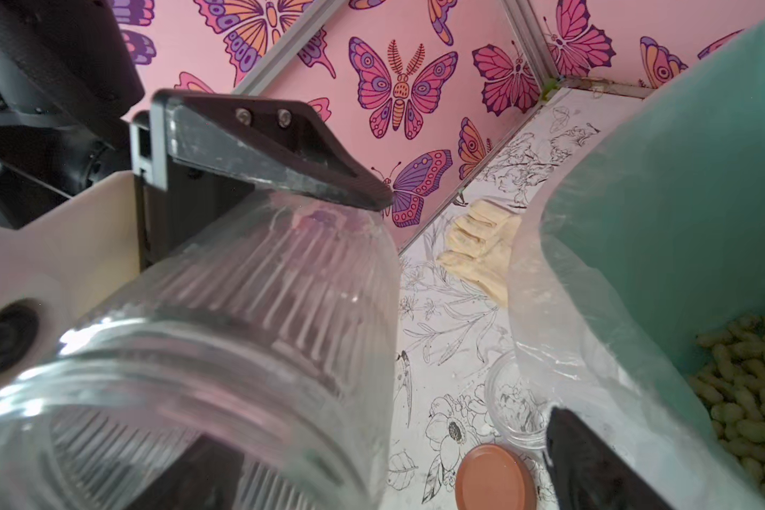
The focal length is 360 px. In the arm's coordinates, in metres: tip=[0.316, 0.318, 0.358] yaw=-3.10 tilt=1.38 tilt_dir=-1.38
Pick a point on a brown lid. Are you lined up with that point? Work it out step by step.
Brown lid: at (496, 498)
Where the gripper would land if it went straight down: (395, 434)
Gap right in the image ≈ -0.115 m (as if seen from straight overhead; perspective puts the point's pixel right of the landing spot)
Gap up in the image ≈ 0.077 m (as if seen from straight overhead; perspective puts the point's pixel below the landing spot)
Image right, in the arm's axes = (cos(yaw), sin(yaw)) = (cos(-3.10), sin(-3.10)) = (-0.999, -0.042)
Image up, in the arm's axes = (-sin(yaw), cos(yaw)) = (0.042, -0.999)
Move = gap right × image right + gap up × image up = -0.115 × (-0.999, -0.042) + 0.077 × (0.042, -0.999) = (0.118, -0.072) m
Goal = tip + move = (0.316, 0.318) + (0.118, -0.072) = (0.434, 0.246) m
Length of the move = √(0.118² + (-0.072)²) = 0.138 m
Lined up (within 0.02 m)? 0.138 ≥ 0.02, so no
